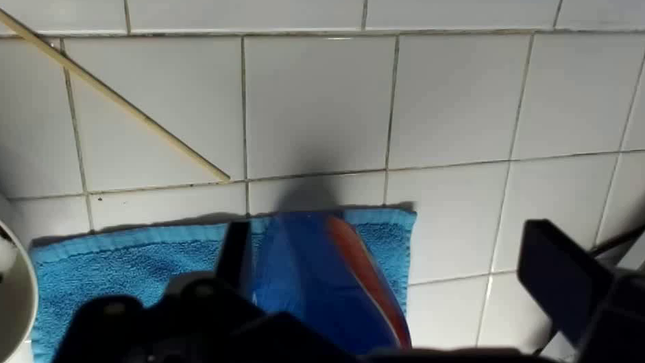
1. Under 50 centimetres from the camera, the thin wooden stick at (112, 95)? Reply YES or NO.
YES
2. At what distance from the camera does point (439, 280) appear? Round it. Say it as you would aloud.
Forty-six centimetres
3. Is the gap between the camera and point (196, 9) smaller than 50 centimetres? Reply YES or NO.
YES
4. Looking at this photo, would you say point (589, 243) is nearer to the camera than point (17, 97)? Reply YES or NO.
NO
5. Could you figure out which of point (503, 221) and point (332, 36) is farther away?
Point (503, 221)
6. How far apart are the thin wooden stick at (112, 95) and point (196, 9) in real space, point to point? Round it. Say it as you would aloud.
Eight centimetres
